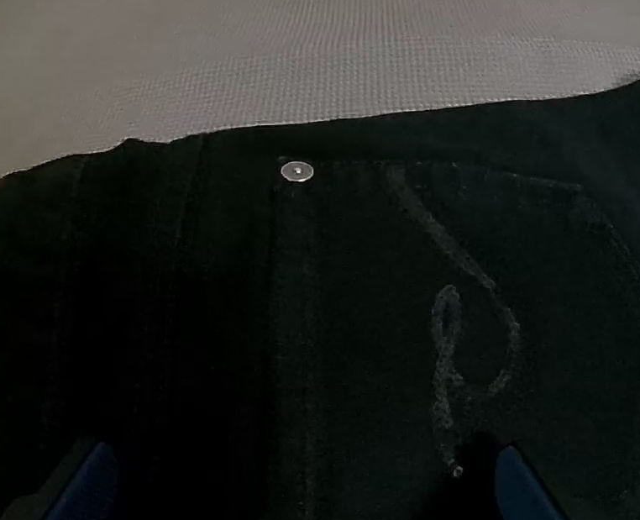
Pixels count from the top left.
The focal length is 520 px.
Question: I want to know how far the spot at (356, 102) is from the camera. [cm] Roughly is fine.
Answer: about 23 centimetres

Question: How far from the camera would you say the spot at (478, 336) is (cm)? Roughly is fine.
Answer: about 13 centimetres

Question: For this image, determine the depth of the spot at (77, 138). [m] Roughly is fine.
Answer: about 0.24 metres

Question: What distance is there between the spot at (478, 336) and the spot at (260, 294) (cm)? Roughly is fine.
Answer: about 6 centimetres

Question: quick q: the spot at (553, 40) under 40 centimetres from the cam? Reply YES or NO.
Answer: YES

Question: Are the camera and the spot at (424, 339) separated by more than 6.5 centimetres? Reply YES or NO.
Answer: YES

